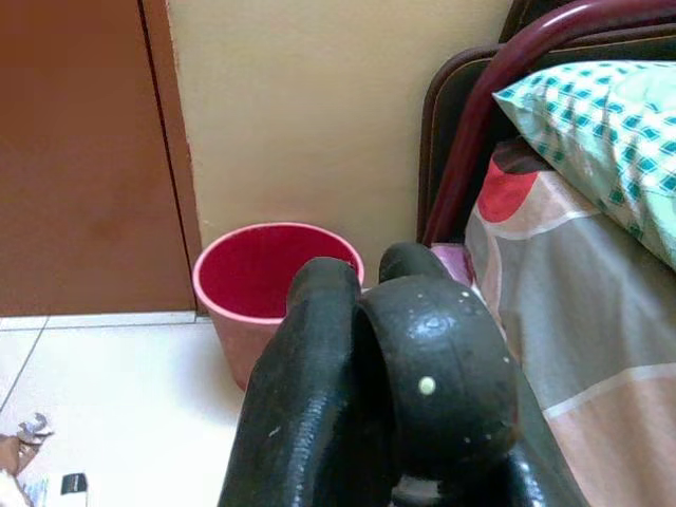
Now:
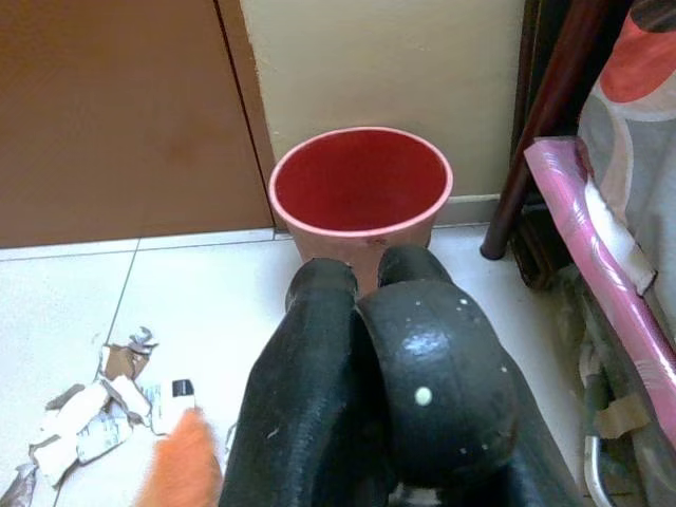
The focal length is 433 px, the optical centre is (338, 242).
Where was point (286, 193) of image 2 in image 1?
[210, 279]
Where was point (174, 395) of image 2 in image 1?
[63, 492]
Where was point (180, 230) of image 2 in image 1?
[95, 310]
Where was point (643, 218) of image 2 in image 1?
[509, 316]
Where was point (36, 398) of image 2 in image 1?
out of view
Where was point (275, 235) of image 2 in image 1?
[196, 317]
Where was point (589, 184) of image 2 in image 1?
[474, 285]
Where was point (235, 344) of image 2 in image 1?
[141, 432]
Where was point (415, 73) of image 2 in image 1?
[334, 181]
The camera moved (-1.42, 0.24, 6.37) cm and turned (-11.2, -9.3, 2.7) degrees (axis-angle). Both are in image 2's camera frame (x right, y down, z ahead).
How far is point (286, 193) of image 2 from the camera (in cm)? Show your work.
Match in image 1: (210, 279)
Lens distortion: small
With the camera's turn undone = (210, 279) rotated by (11.2, 9.3, -2.7) degrees = (283, 198)
Disparity in y = 198 - 193 = 5 px, too small to triangulate
Depth by eye ≈ 76.0 cm
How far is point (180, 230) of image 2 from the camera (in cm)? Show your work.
Match in image 1: (95, 310)
Lens distortion: small
With the camera's turn undone = (95, 310) rotated by (11.2, 9.3, -2.7) degrees = (184, 232)
Disparity in x = 184 - 180 = 4 px, too small to triangulate
Depth by eye ≈ 101.4 cm
